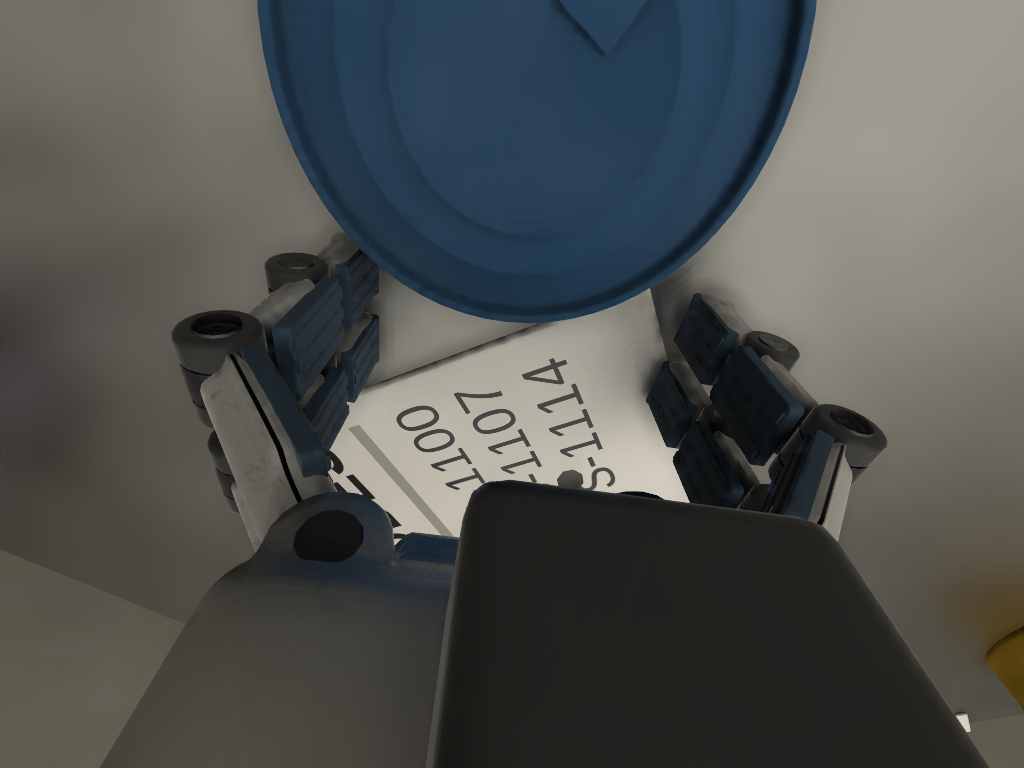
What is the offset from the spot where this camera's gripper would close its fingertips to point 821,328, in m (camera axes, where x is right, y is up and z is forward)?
(0.110, 0.005, 0.012)

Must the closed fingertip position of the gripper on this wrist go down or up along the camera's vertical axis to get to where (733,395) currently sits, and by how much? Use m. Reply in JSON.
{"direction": "down", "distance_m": 0.019}

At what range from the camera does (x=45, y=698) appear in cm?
116.8

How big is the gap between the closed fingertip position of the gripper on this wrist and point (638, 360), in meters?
0.05

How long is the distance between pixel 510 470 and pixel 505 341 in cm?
7.0

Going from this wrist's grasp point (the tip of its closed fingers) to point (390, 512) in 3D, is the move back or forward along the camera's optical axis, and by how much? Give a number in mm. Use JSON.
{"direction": "forward", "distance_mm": 70}

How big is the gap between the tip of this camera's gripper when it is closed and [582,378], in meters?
0.03

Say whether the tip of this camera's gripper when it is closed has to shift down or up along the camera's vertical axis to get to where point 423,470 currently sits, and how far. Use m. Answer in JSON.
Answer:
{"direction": "down", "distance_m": 0.056}

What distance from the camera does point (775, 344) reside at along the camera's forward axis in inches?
4.70

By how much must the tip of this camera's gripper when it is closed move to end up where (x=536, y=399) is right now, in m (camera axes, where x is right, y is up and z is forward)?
(0.004, -0.022, 0.027)

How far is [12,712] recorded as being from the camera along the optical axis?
1.11m

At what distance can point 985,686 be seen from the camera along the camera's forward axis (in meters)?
0.37

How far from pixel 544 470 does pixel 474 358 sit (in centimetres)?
6.9

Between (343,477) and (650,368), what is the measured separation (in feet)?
0.48

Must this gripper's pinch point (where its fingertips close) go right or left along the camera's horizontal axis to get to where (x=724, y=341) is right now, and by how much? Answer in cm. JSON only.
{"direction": "right", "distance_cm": 5.6}

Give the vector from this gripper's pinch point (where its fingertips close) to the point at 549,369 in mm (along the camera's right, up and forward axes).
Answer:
(9, -10, 18)

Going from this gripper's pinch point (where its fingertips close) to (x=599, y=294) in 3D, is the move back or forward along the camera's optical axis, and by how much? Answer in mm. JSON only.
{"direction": "back", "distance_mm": 41}

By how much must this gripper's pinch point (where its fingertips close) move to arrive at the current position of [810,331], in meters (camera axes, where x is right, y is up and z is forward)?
(0.106, 0.004, 0.012)

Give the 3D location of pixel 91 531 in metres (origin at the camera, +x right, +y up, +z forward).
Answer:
(-0.230, -0.081, 0.235)

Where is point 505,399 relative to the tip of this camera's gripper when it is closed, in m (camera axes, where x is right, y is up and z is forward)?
(-0.008, -0.022, 0.027)
